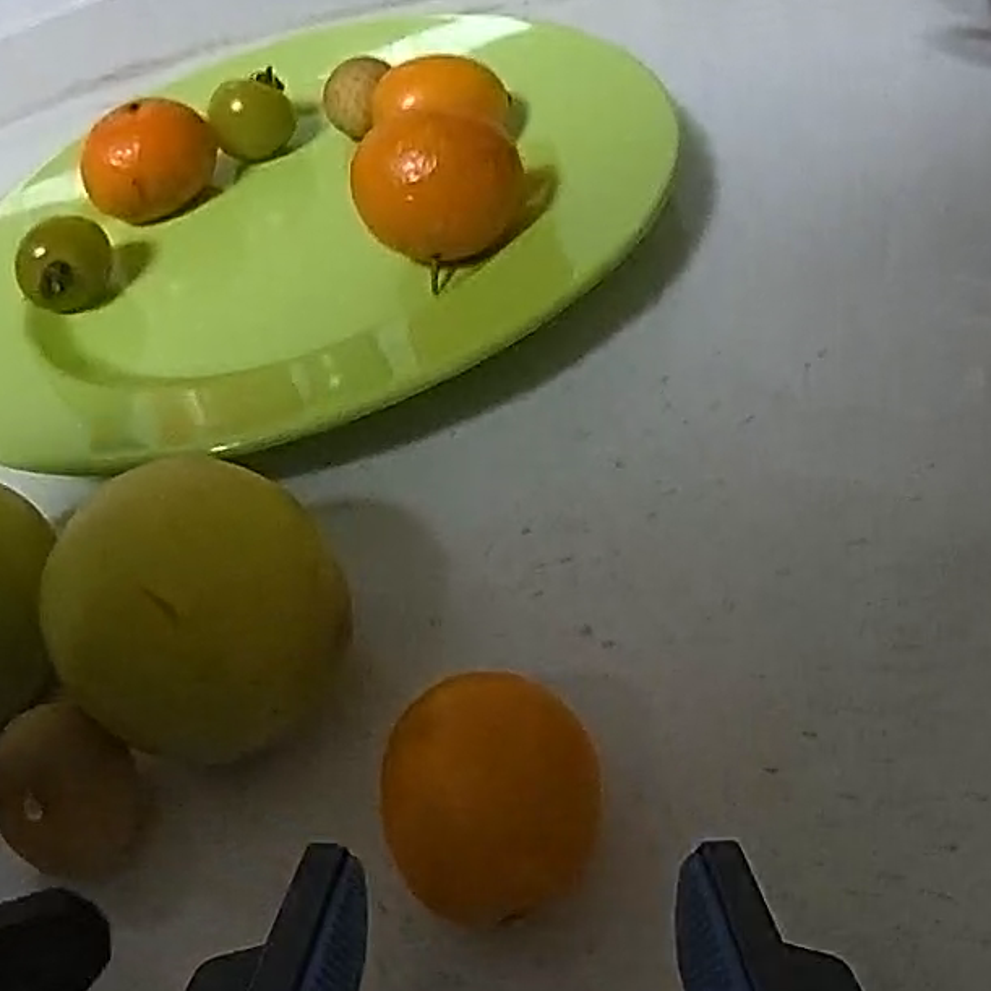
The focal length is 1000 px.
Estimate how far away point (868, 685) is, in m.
0.158
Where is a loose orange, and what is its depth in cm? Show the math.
Pixel: (492, 795)
Opposite edges: (490, 670), (490, 928)
Apparent size = 928 - 670 = 258 px
Actual size ≈ 3.5 cm
Depth = focal length · actual size / apparent size = 1000 · 3.5 / 258 = 13.6 cm
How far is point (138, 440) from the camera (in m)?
0.197
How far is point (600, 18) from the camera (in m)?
0.335
